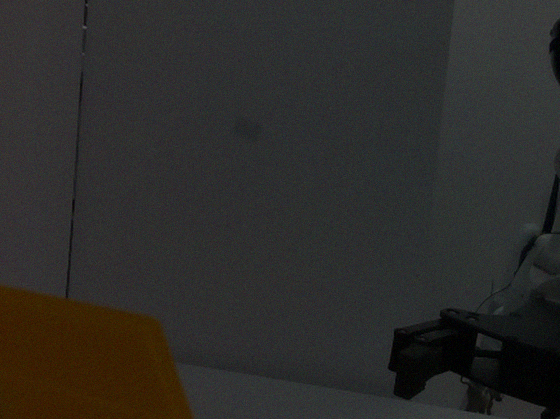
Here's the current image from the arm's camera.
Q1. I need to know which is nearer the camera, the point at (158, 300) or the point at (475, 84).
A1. The point at (158, 300).

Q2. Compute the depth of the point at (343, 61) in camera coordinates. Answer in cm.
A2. The camera is 81.5 centimeters from the point at (343, 61).

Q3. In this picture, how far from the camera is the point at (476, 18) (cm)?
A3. Looks like 227.9 centimeters.

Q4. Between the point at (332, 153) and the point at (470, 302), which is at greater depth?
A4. The point at (470, 302) is further away.

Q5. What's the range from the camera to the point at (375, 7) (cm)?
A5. Depth: 80.6 centimeters.

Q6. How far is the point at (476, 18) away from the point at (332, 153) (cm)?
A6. Somewhere around 162.2 centimeters.

